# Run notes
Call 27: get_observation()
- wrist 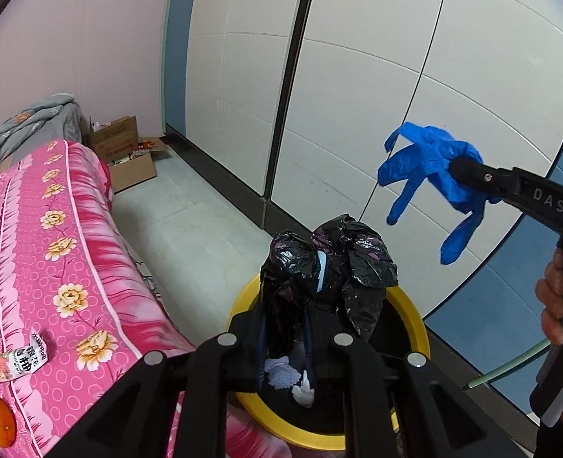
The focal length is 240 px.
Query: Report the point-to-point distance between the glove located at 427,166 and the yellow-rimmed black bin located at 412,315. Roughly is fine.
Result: 9 in
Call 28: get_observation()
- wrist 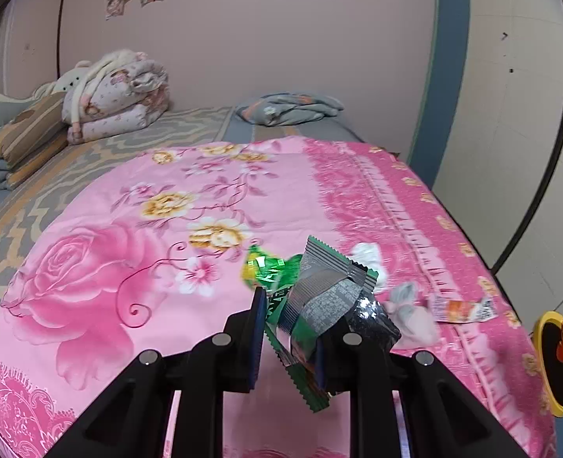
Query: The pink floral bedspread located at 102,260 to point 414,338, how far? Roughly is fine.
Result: 17 in
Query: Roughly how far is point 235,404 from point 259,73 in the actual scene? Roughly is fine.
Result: 65 in
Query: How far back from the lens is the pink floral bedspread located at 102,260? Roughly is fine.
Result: 11 in
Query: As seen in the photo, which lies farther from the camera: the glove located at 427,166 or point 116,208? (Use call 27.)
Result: point 116,208
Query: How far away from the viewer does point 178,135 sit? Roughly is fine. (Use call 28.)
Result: 37 in
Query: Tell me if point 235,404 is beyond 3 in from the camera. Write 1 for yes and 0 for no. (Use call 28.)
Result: 1
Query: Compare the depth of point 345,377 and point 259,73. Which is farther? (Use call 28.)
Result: point 259,73
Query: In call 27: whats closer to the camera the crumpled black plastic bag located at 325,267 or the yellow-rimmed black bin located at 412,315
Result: the crumpled black plastic bag
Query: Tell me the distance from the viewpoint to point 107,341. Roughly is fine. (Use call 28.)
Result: 8 in
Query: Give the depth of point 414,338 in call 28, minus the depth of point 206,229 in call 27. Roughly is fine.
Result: -35 in
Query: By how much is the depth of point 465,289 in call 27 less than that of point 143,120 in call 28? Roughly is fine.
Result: 22 in
